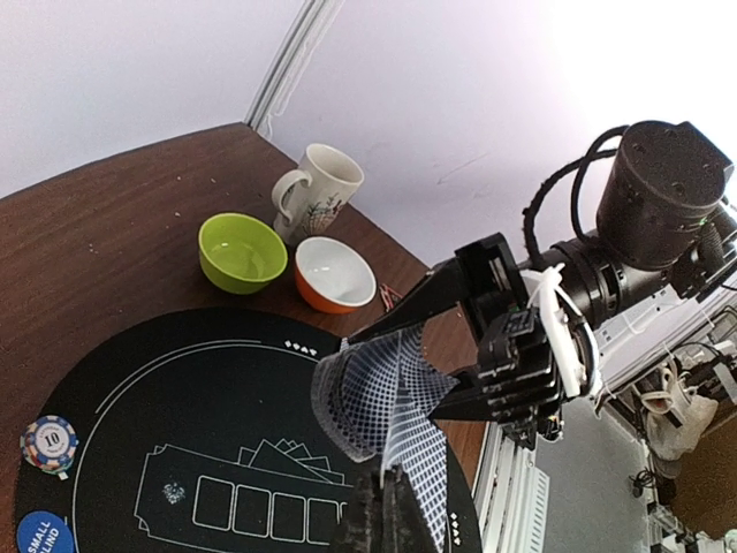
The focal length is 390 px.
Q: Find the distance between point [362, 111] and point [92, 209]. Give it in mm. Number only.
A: 525
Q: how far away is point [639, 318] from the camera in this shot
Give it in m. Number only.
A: 0.466
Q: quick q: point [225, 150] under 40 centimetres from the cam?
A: No.
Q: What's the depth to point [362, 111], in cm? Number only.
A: 71.5
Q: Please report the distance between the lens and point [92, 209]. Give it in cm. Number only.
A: 39.6
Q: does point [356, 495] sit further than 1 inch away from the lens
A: Yes.
